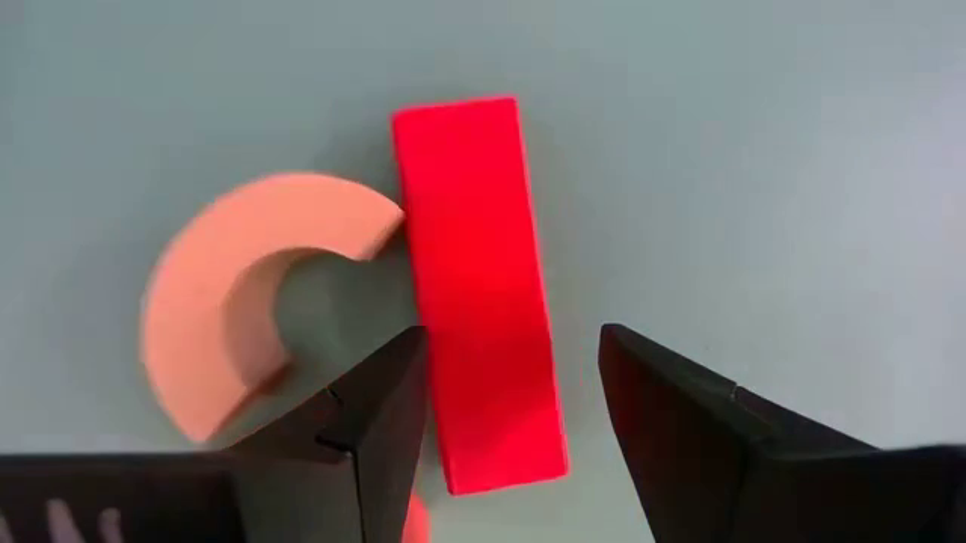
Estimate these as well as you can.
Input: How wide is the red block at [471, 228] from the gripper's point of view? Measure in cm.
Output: Approximately 2.6 cm
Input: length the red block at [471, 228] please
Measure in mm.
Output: Approximately 83 mm
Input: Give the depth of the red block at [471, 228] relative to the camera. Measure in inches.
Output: Approximately 4.1 in
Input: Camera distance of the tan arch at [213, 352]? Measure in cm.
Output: Approximately 9.4 cm
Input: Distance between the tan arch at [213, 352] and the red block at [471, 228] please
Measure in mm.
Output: Approximately 56 mm
